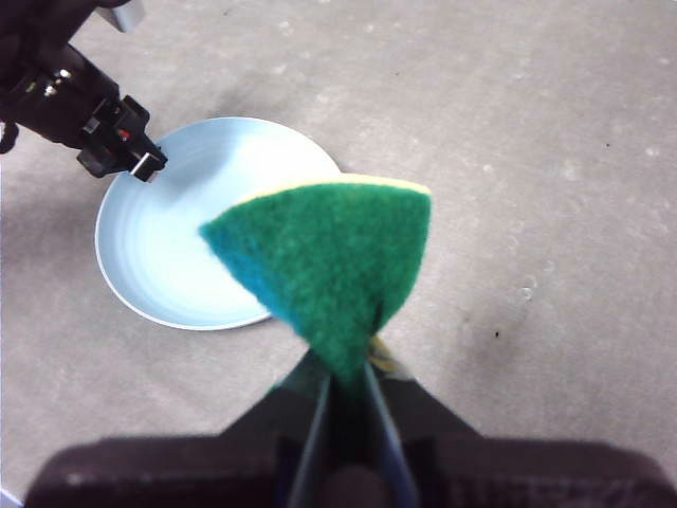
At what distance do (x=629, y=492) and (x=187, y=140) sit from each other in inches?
17.86

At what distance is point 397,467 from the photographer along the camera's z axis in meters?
0.076

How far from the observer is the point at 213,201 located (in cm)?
42.9

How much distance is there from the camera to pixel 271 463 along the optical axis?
0.177 feet

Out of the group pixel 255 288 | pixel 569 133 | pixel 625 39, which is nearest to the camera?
pixel 255 288

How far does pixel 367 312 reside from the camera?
0.111 m

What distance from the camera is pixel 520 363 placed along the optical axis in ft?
1.141

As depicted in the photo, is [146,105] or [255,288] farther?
[146,105]

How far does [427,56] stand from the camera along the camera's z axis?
54.3 centimetres

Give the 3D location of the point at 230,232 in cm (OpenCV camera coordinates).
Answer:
(-2.8, -0.5, 11.3)

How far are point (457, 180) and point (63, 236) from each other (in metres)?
0.354

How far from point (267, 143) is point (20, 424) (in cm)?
29.4

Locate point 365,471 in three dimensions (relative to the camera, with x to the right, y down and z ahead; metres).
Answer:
(0.003, 0.035, 0.076)

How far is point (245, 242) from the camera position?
0.111 meters

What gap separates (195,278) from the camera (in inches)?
15.17

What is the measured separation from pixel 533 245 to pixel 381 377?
0.340m

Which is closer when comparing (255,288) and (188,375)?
(255,288)

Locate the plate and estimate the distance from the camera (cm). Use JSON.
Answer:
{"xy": [181, 249], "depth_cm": 40.1}
